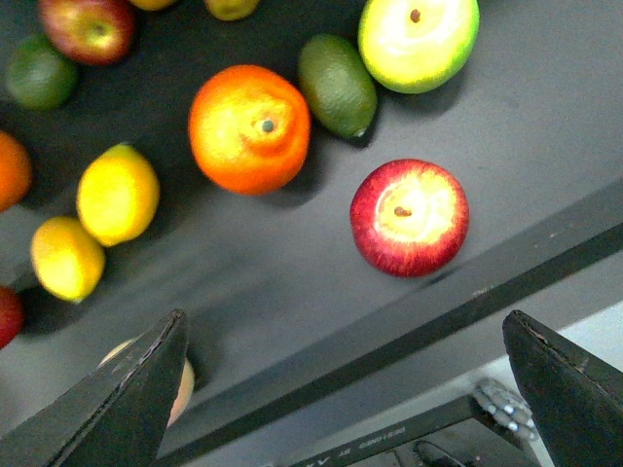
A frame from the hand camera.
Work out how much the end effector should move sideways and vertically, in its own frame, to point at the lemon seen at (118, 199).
Left: 17.1 cm and down: 6.5 cm.
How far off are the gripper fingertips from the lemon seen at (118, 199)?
About 28.7 cm.
